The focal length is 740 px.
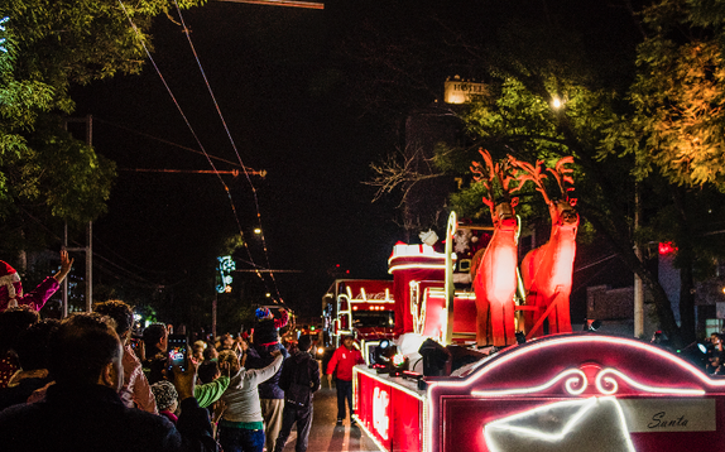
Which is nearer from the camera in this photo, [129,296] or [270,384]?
[270,384]

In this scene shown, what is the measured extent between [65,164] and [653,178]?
14.0 meters

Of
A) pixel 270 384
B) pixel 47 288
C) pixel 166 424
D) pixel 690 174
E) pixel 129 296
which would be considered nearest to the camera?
pixel 166 424

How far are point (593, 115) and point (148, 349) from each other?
14.9 m

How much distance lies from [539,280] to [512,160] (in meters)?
1.65

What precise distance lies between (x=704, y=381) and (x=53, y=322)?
18.1ft

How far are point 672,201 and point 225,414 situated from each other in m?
16.1

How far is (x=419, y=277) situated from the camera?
18269mm

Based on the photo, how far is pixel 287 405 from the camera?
10.5m

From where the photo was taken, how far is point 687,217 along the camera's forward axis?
1844 cm

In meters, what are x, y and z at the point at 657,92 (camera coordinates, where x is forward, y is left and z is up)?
(15.17, -6.06, 2.74)

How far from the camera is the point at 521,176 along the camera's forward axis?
10730mm

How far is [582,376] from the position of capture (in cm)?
651

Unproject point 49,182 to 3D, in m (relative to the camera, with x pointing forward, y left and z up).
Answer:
(16.28, 6.74, 0.94)

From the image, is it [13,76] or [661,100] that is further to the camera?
[661,100]

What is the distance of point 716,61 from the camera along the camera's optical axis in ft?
44.7

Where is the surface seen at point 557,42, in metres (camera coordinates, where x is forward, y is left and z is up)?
(18.26, -4.81, 4.52)

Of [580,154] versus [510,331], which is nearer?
[510,331]

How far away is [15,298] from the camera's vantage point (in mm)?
6398

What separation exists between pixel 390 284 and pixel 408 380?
20.1 m

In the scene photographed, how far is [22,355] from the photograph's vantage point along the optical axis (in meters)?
3.97

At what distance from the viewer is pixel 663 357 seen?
21.8ft

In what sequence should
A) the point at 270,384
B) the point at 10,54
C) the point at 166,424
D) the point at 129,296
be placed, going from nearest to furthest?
the point at 166,424
the point at 270,384
the point at 10,54
the point at 129,296
